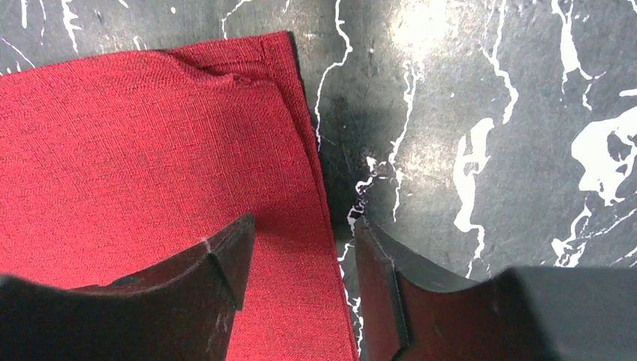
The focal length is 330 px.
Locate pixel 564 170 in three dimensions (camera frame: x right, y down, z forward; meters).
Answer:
(0.103, -0.006, 0.135)

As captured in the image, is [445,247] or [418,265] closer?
[418,265]

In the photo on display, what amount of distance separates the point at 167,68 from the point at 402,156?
100mm

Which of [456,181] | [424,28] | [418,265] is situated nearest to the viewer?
[418,265]

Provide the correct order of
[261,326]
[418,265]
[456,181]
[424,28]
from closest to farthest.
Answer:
[418,265]
[424,28]
[456,181]
[261,326]

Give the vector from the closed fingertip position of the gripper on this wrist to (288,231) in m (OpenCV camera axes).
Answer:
(-0.007, 0.005, 0.006)

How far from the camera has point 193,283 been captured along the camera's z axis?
76mm

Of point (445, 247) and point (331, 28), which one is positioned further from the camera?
point (445, 247)

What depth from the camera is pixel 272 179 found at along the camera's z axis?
14.4 cm

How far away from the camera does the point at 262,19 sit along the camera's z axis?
0.393ft

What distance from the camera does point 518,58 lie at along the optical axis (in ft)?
0.39

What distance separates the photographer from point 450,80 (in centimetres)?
12.4

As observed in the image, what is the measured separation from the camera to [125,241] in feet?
0.54

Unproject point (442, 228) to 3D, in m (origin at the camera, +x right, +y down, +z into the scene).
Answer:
(0.057, 0.021, 0.151)

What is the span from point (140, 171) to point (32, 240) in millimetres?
80

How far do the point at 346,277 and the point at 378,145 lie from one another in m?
0.07

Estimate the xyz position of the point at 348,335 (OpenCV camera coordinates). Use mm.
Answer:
(17, 85, 181)

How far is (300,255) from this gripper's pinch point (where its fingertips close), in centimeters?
2.1

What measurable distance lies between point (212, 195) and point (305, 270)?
5.9 cm

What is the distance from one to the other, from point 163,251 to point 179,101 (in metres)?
0.08

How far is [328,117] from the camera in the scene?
0.13 m

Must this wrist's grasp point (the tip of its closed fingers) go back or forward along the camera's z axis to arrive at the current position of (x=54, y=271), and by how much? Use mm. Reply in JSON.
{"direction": "forward", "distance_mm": 28}

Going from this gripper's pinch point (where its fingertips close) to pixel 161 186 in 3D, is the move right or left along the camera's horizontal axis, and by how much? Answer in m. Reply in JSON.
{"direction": "left", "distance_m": 0.066}

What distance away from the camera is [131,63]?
0.12 metres

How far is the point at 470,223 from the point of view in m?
0.15

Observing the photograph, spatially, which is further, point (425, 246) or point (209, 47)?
point (425, 246)

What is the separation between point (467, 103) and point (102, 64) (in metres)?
0.14
